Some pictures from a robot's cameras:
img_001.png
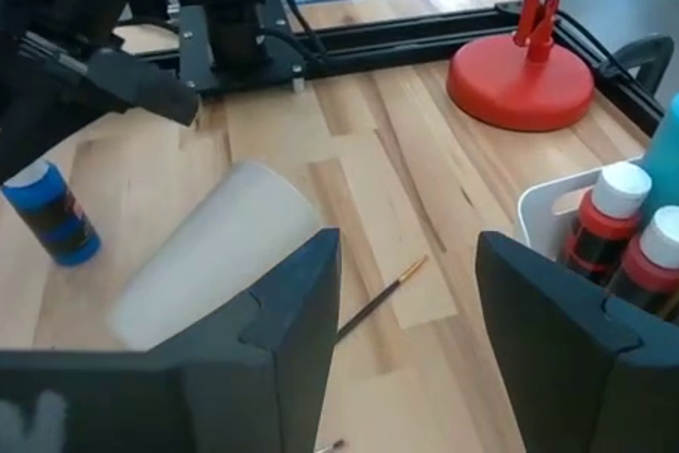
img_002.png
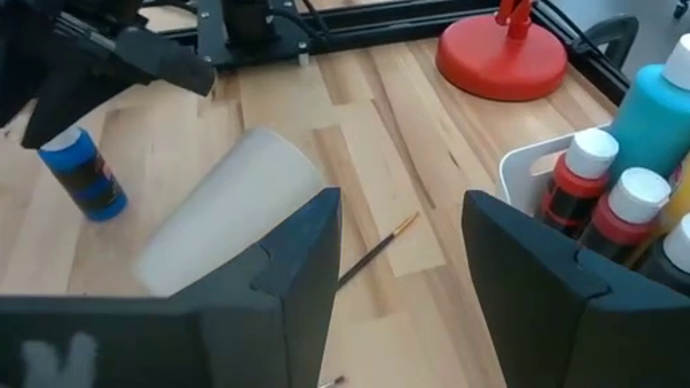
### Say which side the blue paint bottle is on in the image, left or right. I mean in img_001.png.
left

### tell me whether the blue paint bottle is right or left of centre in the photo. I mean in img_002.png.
left

